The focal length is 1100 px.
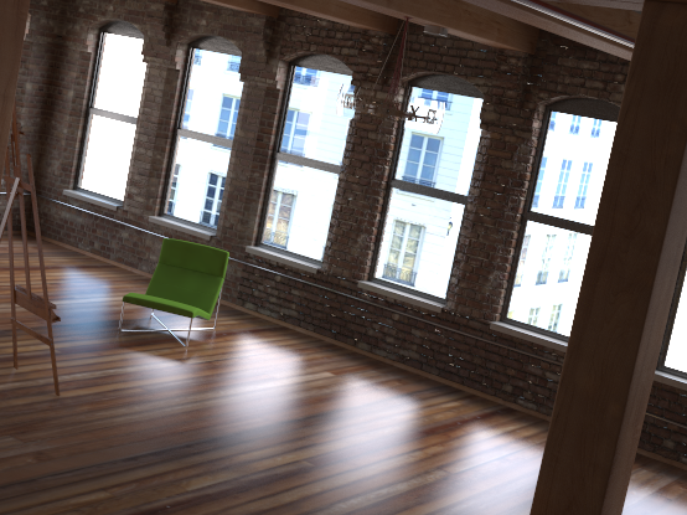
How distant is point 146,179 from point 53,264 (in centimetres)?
144

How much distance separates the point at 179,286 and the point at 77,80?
402 centimetres

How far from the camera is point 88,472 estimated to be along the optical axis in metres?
6.54

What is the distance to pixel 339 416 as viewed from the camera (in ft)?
28.6

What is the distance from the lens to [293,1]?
921 centimetres

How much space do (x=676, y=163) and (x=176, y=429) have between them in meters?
4.31

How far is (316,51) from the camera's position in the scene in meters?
11.1

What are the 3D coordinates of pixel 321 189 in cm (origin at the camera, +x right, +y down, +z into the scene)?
(-23, -71, 1139)

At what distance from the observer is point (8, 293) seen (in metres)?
10.4

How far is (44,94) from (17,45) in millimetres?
6601

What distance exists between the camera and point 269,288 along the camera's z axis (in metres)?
11.6

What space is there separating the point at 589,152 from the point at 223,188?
418 cm

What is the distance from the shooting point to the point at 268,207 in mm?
11780

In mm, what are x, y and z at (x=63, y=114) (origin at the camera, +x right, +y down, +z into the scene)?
(-3454, -1760, 13314)

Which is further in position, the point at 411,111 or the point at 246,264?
the point at 246,264

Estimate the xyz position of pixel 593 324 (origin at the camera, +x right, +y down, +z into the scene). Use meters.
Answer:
(1.03, 0.27, 4.64)

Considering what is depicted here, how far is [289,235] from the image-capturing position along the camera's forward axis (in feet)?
38.2

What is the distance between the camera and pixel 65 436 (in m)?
7.04

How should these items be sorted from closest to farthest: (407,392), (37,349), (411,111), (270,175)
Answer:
1. (411,111)
2. (37,349)
3. (407,392)
4. (270,175)

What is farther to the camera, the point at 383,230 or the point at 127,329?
the point at 383,230

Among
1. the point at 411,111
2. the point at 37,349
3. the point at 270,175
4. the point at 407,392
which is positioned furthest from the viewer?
the point at 270,175

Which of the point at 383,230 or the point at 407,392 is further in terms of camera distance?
the point at 383,230

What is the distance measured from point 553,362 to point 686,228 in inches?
207
